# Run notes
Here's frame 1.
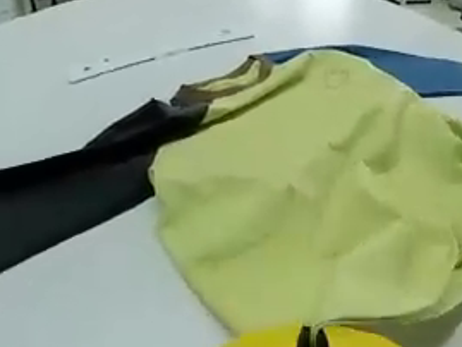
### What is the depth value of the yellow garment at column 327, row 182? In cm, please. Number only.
27.2

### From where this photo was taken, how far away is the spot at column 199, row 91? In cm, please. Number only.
40.7

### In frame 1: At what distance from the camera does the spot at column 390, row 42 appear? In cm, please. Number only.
54.6

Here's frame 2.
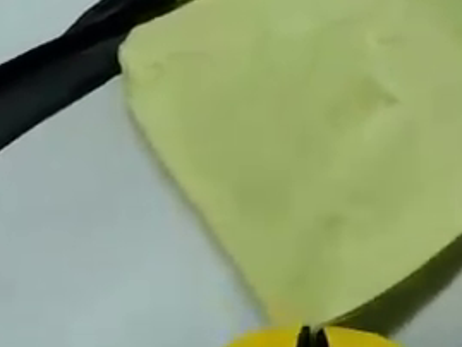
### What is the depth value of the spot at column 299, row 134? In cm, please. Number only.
19.7

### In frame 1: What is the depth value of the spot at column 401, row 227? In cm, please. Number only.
22.5

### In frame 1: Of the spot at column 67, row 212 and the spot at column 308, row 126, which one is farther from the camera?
spot at column 308, row 126

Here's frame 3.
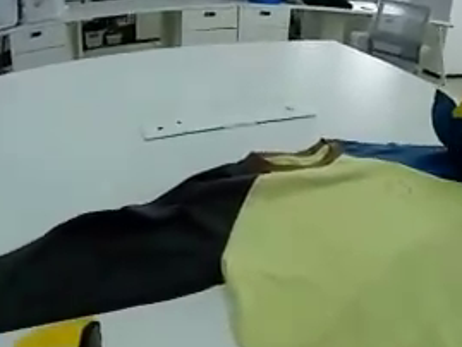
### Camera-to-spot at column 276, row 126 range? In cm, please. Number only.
58.5

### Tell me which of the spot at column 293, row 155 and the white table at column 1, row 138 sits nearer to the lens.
spot at column 293, row 155

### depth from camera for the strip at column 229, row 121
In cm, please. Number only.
59.8

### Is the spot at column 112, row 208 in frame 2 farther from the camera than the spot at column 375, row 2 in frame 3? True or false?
False.

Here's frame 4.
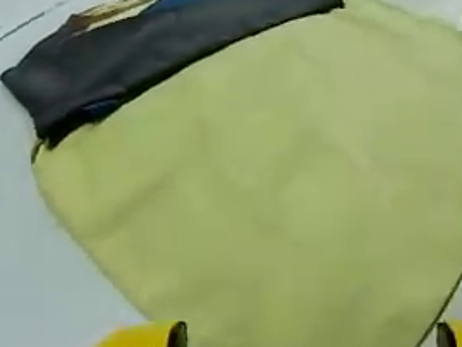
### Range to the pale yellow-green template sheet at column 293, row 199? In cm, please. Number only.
17.8

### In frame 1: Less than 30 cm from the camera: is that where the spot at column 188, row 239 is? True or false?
True.

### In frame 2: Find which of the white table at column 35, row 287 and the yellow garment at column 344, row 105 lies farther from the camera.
yellow garment

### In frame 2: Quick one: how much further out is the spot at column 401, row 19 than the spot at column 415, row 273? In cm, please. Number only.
11.2

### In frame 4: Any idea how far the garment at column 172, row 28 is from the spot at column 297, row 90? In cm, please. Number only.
14.6

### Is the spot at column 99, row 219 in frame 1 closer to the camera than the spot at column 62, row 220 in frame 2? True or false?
False.

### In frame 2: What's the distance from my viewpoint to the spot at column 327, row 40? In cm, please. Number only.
24.8

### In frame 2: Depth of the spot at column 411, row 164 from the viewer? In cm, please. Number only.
17.5

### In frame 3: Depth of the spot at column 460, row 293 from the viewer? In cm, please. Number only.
27.1

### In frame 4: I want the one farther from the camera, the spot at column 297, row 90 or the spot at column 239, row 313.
spot at column 297, row 90

